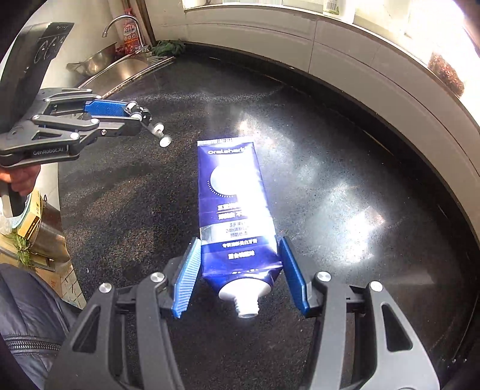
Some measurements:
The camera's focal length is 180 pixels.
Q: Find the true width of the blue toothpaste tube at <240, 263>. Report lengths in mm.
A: About 50 mm across.
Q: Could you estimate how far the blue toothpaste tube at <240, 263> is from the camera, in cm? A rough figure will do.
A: I'd estimate 11 cm.
